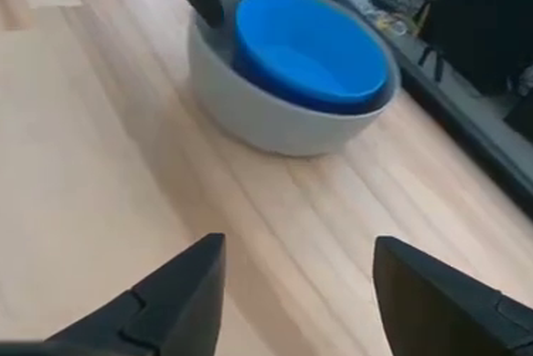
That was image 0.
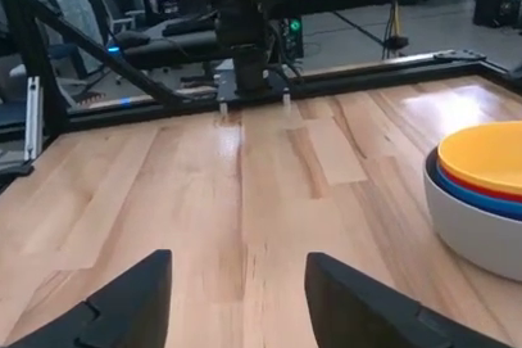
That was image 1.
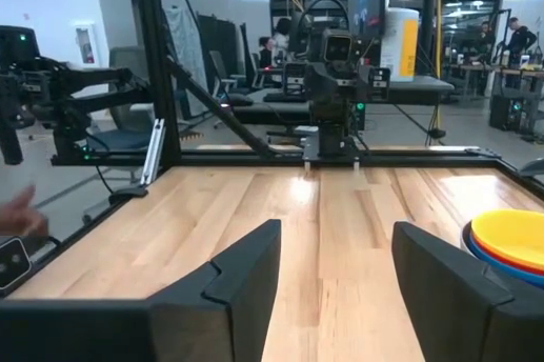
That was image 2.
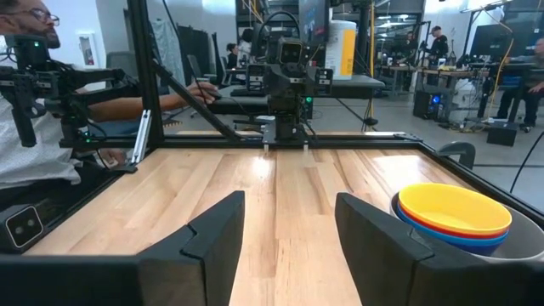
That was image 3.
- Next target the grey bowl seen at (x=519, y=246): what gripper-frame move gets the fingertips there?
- 28.8 centimeters right, 16.4 centimeters down and 17.4 centimeters forward
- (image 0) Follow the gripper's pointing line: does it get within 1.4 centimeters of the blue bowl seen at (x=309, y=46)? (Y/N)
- N
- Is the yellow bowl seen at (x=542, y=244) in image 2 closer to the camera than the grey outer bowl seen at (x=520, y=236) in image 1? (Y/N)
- N
